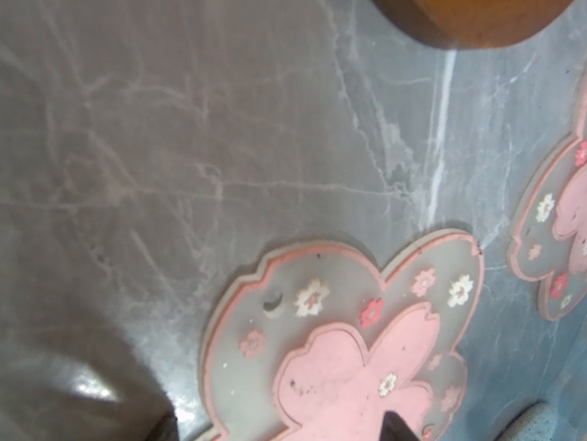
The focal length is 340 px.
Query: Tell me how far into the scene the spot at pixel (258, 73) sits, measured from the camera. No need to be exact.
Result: 8 cm
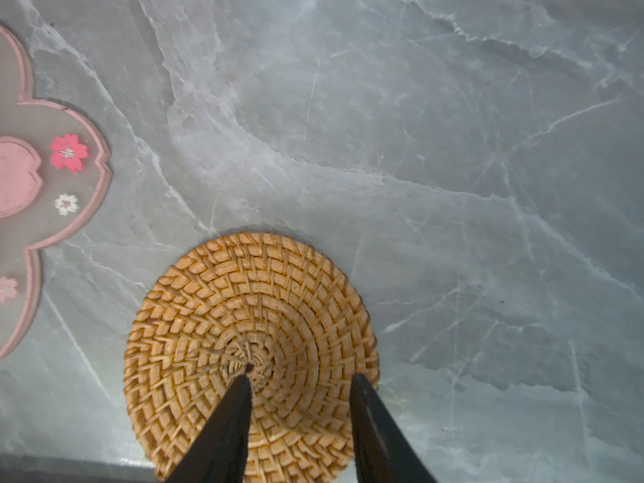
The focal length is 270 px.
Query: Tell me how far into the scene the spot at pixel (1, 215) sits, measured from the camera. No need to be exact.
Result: 11 cm
